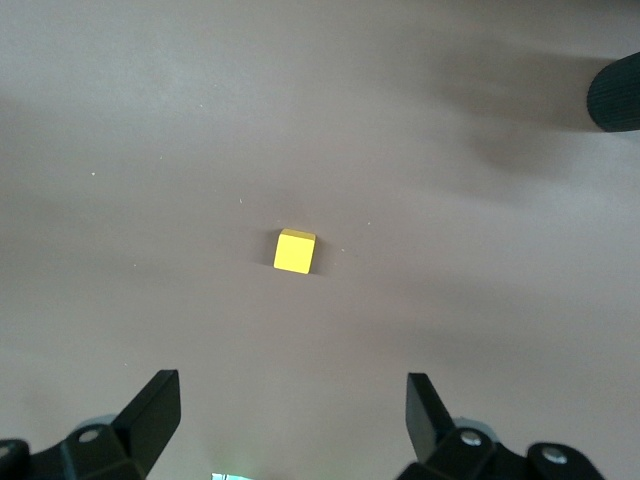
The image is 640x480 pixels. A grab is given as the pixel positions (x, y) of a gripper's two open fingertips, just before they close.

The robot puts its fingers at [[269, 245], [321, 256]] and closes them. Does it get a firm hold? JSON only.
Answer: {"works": true}

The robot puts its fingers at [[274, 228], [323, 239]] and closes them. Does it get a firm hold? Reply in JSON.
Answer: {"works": true}

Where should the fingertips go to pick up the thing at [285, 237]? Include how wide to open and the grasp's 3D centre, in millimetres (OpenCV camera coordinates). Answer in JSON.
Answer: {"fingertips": [[272, 244], [319, 253]], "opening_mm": 70, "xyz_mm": [-39, 11, 569]}

